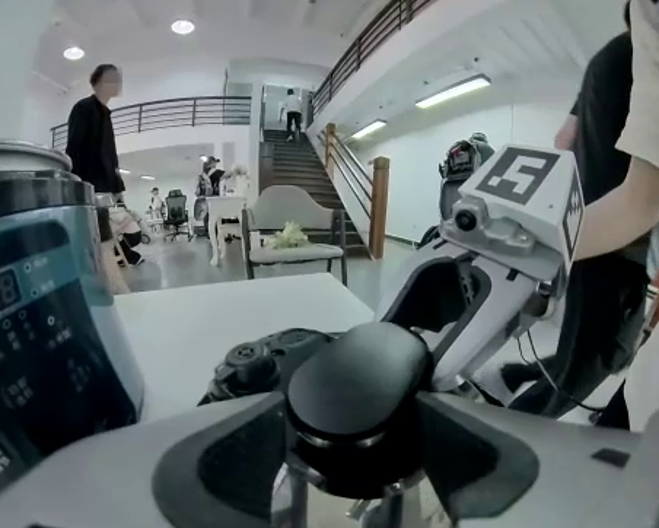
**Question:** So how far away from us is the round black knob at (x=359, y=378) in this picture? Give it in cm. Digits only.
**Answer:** 10.1

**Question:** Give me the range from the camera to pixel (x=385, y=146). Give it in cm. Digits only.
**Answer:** 439.5

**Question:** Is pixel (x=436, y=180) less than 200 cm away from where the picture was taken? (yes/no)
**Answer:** No.

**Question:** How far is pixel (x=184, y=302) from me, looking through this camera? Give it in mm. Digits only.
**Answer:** 403

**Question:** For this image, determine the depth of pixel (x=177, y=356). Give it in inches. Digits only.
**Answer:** 9.6

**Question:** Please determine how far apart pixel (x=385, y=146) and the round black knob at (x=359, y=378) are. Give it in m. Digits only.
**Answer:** 5.147

